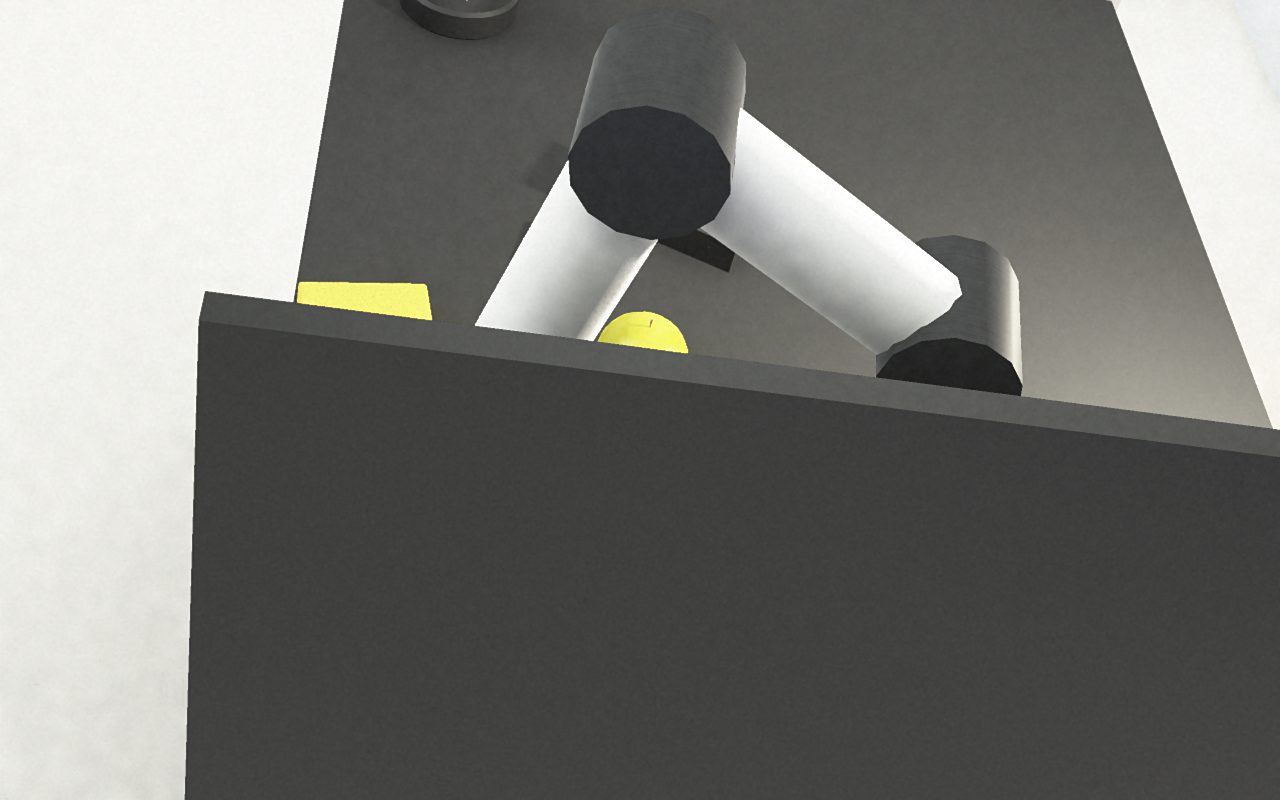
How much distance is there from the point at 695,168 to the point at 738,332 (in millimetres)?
727

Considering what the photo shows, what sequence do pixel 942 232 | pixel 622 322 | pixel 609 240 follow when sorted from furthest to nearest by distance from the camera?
pixel 942 232, pixel 622 322, pixel 609 240

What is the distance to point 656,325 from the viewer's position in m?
1.507

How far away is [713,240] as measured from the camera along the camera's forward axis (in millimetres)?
1674

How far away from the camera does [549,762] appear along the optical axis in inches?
42.14

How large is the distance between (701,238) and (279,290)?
1160mm

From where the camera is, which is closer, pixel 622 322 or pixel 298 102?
pixel 622 322

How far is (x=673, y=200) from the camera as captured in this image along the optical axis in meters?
0.931

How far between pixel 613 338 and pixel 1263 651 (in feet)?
2.171

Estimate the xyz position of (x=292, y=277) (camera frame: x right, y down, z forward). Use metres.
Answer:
(-0.540, -0.191, 2.686)

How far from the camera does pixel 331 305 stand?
1.510 metres

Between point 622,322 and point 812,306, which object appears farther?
point 622,322

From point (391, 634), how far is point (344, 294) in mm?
609

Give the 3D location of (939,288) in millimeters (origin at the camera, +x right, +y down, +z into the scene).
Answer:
(178, -66, 1028)

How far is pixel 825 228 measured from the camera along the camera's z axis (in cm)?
97.8

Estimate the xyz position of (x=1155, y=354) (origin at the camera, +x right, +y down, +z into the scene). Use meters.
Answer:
(0.519, -0.046, 1.740)

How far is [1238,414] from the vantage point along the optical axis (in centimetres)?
170.2

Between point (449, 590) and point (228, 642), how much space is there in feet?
0.443

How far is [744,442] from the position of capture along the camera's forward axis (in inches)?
33.89

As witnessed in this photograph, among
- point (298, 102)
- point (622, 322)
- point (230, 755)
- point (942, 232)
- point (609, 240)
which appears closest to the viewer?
point (609, 240)

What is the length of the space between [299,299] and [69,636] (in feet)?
2.844

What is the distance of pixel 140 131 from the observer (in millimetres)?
2848
